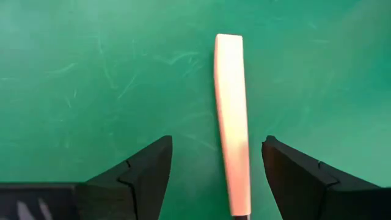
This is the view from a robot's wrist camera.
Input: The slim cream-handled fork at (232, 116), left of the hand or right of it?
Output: Right
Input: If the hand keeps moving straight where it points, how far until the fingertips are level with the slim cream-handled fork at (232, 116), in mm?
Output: ~15 millimeters
